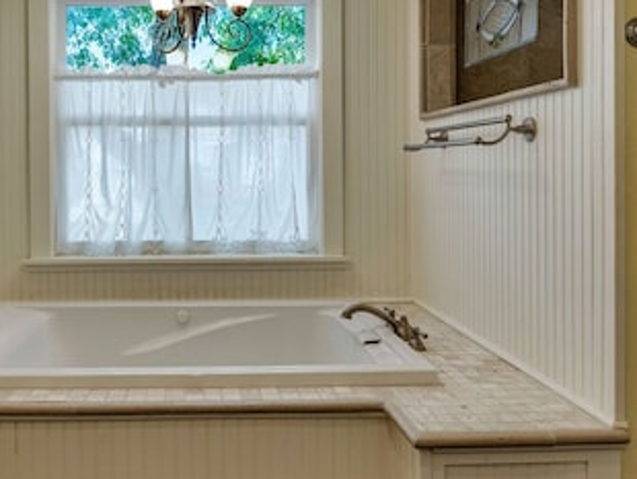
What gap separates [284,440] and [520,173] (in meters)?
1.07

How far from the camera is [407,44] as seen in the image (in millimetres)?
2930

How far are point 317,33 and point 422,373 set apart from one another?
171 cm

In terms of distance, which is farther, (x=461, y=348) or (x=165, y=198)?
(x=165, y=198)

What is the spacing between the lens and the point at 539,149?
1.87 m

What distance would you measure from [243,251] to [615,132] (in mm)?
1759

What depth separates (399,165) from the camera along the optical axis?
3.01m

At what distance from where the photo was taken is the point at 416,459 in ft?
5.26

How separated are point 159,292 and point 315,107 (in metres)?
1.17

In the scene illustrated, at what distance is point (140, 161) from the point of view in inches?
109

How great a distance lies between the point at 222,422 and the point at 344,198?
1491 millimetres

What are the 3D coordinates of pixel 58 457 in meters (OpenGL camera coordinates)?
(-0.72, -0.60, -1.63)

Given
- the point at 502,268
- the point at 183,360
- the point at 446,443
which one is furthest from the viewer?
the point at 183,360

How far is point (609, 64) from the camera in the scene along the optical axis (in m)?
1.54

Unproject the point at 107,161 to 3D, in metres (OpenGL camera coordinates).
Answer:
(-1.02, 0.38, -2.73)

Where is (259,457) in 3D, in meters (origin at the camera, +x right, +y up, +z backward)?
(-0.18, -0.60, -1.74)

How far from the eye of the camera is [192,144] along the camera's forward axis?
2803 millimetres

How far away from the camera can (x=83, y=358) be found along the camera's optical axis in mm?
2634

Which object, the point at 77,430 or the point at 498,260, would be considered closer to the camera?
the point at 77,430

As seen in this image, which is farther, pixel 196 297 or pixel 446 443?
pixel 196 297

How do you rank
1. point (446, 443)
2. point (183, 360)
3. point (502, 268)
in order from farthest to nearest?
point (183, 360) > point (502, 268) > point (446, 443)

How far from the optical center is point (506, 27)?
2.35 meters

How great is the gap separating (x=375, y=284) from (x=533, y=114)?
4.36ft
